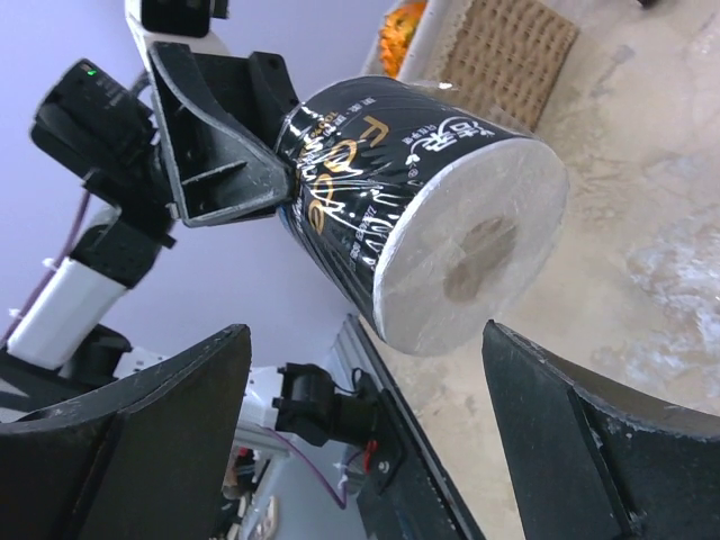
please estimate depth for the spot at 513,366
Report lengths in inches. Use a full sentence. The estimated depth of the spot at 513,366 from the camera is 4.6 in.
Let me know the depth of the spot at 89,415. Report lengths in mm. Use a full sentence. In this image, the depth of the spot at 89,415 is roughly 70 mm.
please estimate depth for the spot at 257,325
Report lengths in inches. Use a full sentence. The z-distance from the camera to the spot at 257,325 is 33.4 in.
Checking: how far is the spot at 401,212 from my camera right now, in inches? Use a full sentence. Seen from the camera, the spot at 401,212 lies at a depth of 5.8 in.
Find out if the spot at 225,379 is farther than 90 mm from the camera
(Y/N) Y
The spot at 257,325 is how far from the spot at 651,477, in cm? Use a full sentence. The distance separating the spot at 651,477 and the spot at 257,325 is roughly 83.1 cm.
